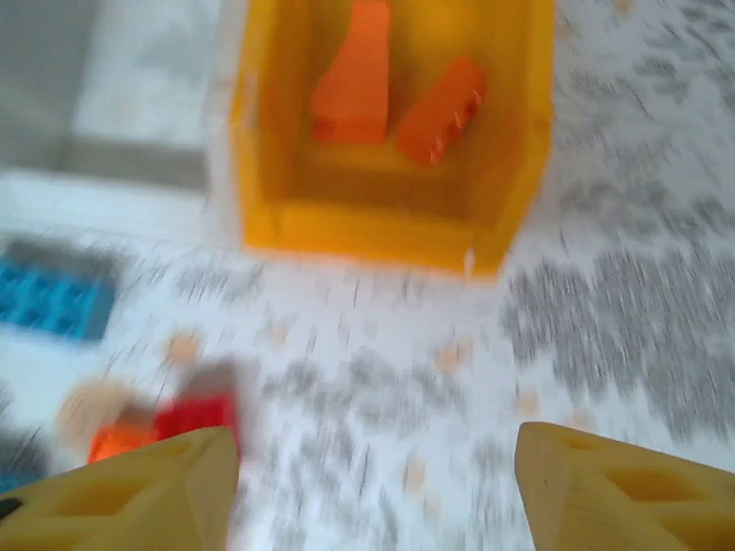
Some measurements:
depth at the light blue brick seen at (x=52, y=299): 21 centimeters.
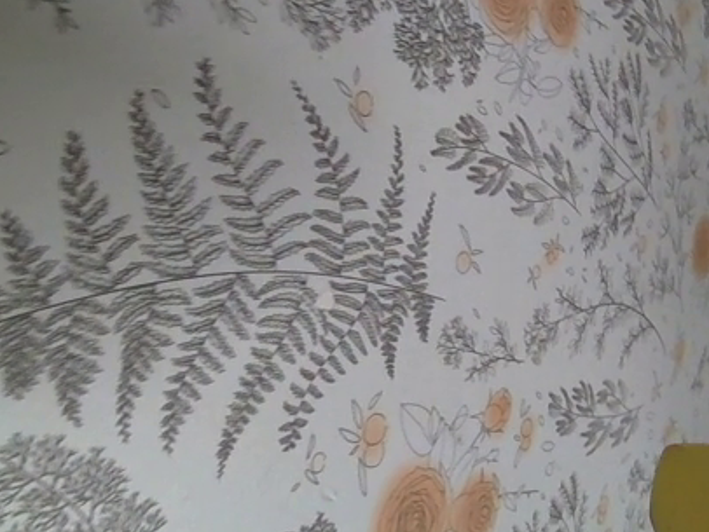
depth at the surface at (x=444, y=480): 25 centimeters.
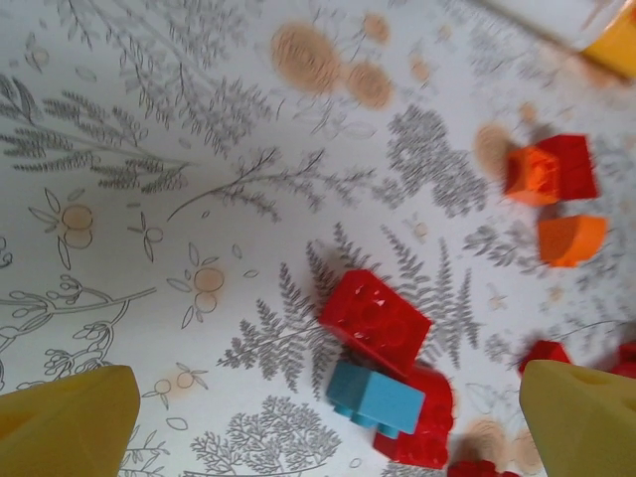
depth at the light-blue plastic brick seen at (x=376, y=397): 17 centimeters.
